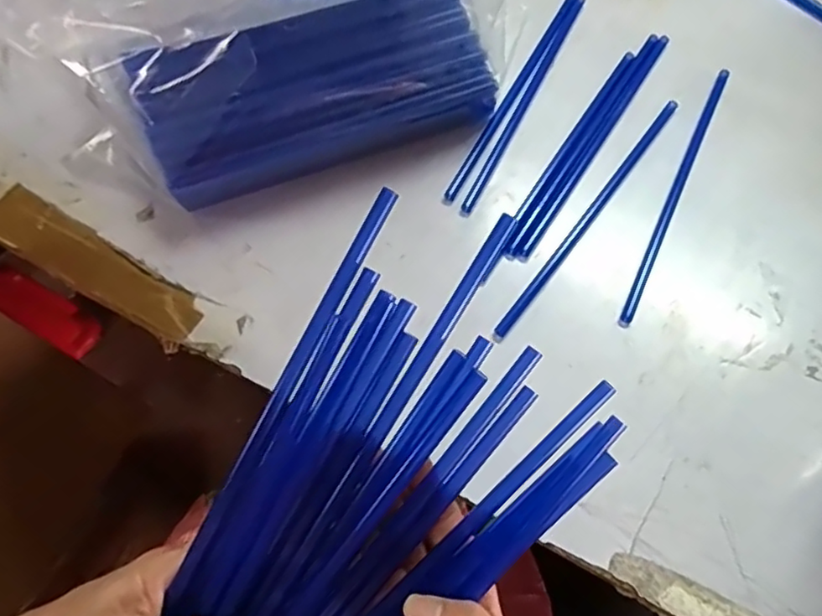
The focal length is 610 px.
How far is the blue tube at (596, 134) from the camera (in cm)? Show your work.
Opposite edges: (653, 35), (510, 256)
Real span ~ 20.8 cm
Span in the image = sqrt((653 - 510)**2 + (256 - 35)**2) = 263 px
Depth = focal length * real span / span in the image = 610 * 20.8 / 263 = 48.2 cm
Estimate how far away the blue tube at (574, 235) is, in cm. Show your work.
Opposite edges: (676, 103), (497, 338)
Real span ~ 22.1 cm
Span in the image = sqrt((676 - 497)**2 + (338 - 103)**2) = 295 px
Depth = focal length * real span / span in the image = 610 * 22.1 / 295 = 45.7 cm
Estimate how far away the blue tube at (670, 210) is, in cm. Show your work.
Opposite edges: (723, 70), (622, 326)
Real span ~ 21.0 cm
Span in the image = sqrt((723 - 622)**2 + (326 - 70)**2) = 275 px
Depth = focal length * real span / span in the image = 610 * 21.0 / 275 = 46.6 cm
